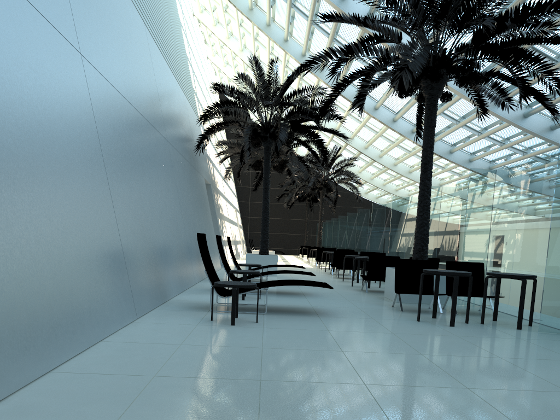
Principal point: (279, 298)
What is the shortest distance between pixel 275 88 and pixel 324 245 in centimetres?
2080

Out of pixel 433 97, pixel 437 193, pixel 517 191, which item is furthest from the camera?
pixel 437 193

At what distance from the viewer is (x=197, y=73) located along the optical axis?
70.8ft

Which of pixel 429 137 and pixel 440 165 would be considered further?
pixel 440 165

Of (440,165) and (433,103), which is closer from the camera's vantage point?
(433,103)

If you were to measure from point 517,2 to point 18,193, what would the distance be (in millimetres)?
11441

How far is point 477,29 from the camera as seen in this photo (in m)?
8.98

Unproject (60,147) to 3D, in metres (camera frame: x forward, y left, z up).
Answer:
(4.63, 2.13, 1.46)

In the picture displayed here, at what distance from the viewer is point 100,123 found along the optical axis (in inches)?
238

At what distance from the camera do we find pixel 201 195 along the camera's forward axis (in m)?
15.2

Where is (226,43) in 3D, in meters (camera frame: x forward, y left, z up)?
(25.92, 2.93, 13.88)

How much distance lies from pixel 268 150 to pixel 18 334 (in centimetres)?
1279

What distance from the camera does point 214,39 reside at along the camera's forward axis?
28.8 metres

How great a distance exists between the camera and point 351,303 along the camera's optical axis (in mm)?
8868

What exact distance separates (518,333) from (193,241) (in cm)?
790

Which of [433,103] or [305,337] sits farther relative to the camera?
[433,103]

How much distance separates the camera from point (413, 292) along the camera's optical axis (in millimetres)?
8567

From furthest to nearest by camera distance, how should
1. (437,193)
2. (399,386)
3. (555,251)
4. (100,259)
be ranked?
(437,193)
(555,251)
(100,259)
(399,386)

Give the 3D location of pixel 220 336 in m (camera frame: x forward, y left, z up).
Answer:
(5.32, 0.66, -0.42)

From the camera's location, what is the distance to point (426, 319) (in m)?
7.39

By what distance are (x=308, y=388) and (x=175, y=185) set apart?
832 cm

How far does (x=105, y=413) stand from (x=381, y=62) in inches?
324

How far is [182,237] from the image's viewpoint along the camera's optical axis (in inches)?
414
